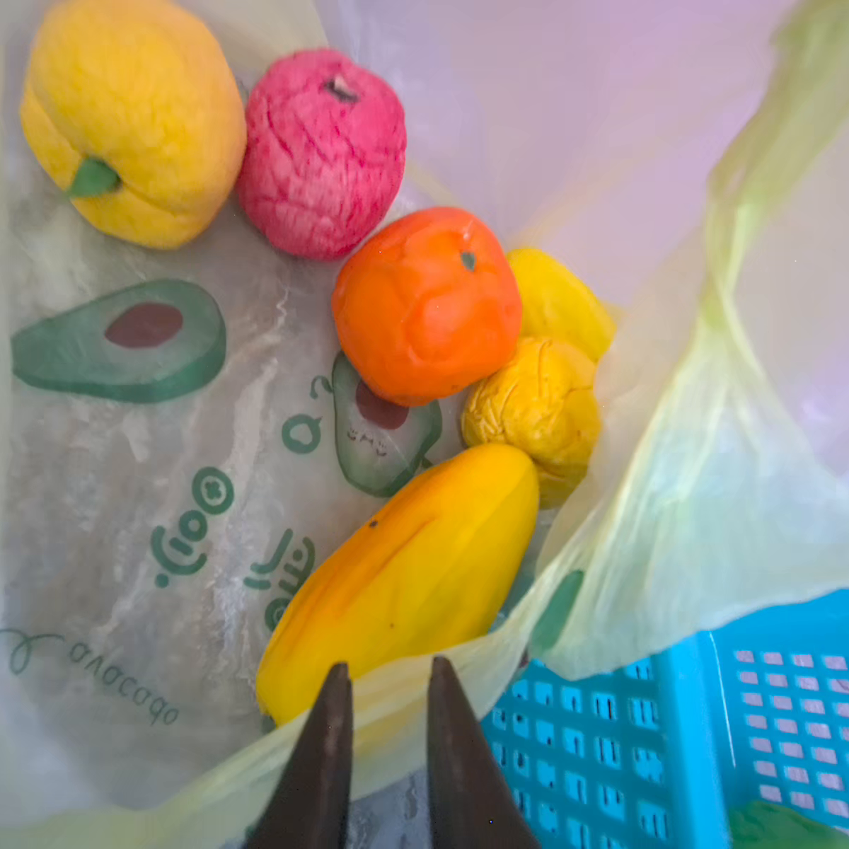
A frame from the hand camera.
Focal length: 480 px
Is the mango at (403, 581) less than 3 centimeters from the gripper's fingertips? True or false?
false

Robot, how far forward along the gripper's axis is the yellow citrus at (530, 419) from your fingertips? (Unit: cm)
Looking down the gripper's axis, the fingertips are behind the yellow citrus at (530, 419) by 10.9 centimeters.

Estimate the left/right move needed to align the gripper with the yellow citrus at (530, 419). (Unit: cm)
Relative to the jaws, the side-to-side position of the yellow citrus at (530, 419) is 6.0 centimeters to the right.

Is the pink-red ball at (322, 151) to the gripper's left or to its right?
Measured against the claw, the pink-red ball at (322, 151) lies left.

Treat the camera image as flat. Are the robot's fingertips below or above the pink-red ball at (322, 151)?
In the camera image, the robot's fingertips are below the pink-red ball at (322, 151).

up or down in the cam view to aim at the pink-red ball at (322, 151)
As shown by the wrist cam, the gripper reaches the pink-red ball at (322, 151) in aim by moving up.

